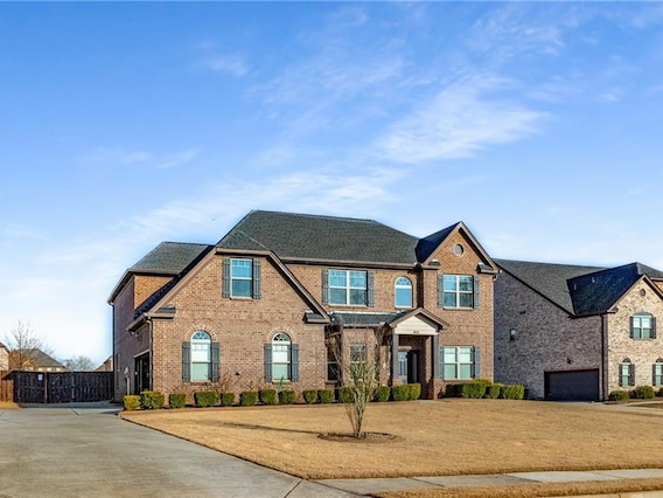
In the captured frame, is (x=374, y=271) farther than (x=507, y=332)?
No

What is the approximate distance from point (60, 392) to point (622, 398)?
31.1 metres

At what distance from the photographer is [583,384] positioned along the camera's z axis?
4618 cm

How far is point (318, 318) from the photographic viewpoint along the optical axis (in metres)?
35.8

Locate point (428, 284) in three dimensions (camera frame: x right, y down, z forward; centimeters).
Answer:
(490, 179, 4031)

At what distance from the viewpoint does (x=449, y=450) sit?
1917 centimetres

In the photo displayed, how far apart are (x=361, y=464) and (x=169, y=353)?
18500 millimetres

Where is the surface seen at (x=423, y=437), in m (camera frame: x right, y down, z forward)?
(2.51, 5.17, 21.97)

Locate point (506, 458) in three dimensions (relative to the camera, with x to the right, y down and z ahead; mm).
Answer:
(3906, 4692, 17925)

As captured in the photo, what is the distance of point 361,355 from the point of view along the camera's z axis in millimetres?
23541

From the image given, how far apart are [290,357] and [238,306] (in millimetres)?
3291

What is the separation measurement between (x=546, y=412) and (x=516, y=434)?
29.1 ft

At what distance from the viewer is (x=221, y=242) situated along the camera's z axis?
3491 cm

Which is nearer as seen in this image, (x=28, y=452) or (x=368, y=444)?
(x=28, y=452)

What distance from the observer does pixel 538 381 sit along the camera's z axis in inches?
1908

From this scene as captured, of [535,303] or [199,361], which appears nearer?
[199,361]

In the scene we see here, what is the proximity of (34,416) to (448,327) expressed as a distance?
1994 cm

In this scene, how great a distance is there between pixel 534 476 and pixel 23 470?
9.66 metres

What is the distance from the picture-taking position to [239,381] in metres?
34.5

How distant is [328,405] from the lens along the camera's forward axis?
34.2 meters

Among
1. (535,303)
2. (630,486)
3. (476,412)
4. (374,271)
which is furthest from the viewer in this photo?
(535,303)

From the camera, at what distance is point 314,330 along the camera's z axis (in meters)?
36.1

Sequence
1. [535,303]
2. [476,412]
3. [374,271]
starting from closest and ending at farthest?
1. [476,412]
2. [374,271]
3. [535,303]
